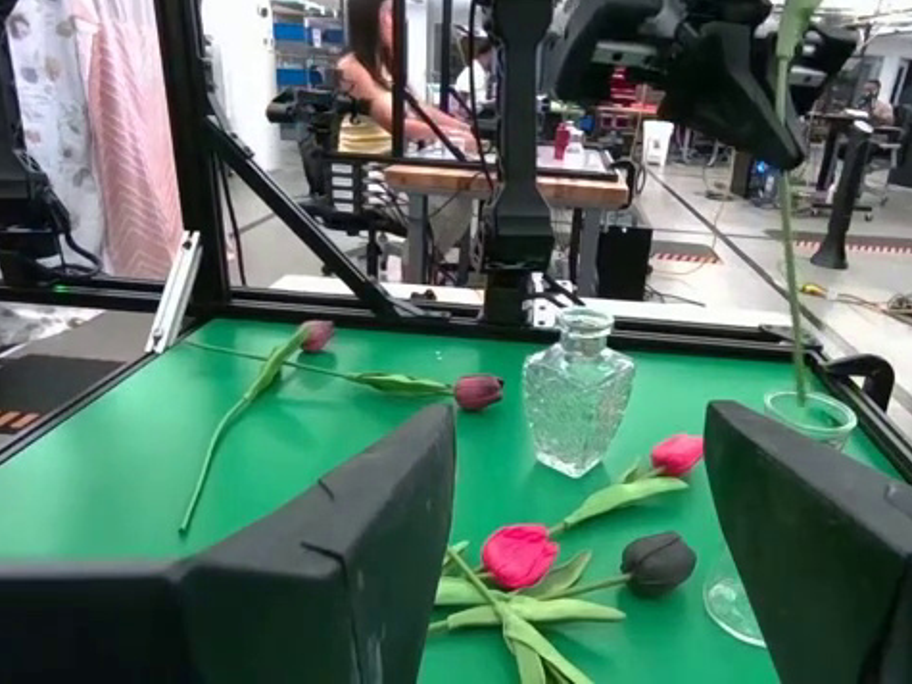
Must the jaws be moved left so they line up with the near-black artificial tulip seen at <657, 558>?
No
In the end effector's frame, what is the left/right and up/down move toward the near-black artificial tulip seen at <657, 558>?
Right by 7.5 centimeters; down by 20.3 centimeters
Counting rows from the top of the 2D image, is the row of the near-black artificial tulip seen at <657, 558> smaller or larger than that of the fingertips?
Larger
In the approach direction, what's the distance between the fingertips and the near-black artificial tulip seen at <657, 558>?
20.8 centimeters
